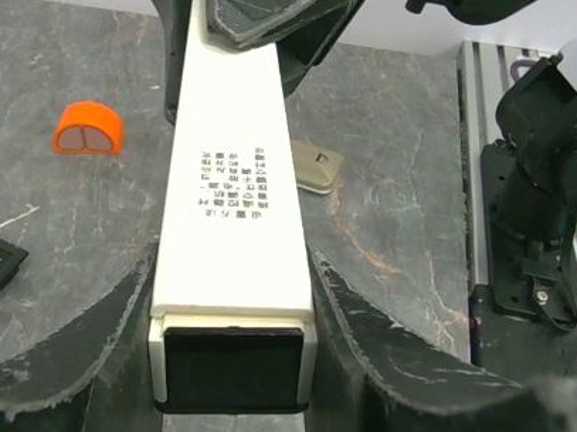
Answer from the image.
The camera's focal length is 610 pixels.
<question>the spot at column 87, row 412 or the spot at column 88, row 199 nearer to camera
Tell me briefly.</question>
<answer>The spot at column 87, row 412 is in front.</answer>
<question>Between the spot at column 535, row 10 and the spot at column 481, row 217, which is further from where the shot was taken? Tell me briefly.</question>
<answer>The spot at column 535, row 10, by depth.</answer>
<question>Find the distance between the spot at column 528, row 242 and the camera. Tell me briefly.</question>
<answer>About 52.3 centimeters.</answer>
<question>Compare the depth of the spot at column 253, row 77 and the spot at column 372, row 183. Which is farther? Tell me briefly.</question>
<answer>The farther one is the spot at column 372, row 183.</answer>
